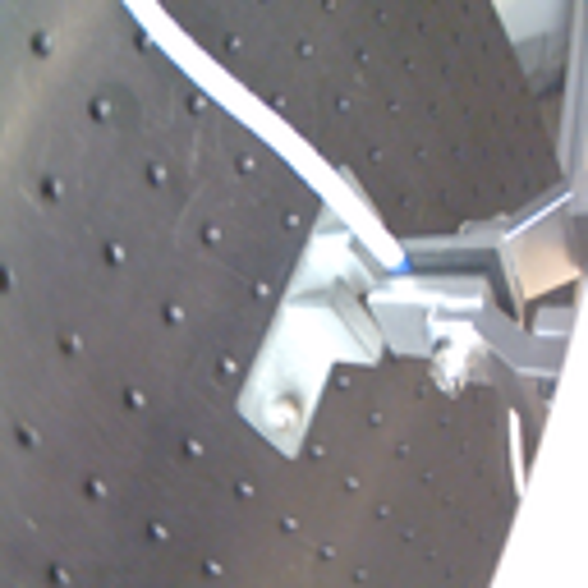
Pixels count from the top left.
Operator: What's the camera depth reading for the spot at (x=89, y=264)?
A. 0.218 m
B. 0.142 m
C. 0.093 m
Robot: B
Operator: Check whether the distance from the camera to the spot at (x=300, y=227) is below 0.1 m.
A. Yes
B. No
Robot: B
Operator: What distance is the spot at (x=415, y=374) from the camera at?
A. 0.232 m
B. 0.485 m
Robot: A
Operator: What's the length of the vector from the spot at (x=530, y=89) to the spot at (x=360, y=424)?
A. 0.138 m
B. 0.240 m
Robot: B
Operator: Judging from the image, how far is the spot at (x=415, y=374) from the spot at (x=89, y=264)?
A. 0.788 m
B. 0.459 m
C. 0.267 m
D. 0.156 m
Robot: D
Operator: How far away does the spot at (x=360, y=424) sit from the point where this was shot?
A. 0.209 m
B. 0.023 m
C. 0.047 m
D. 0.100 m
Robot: A
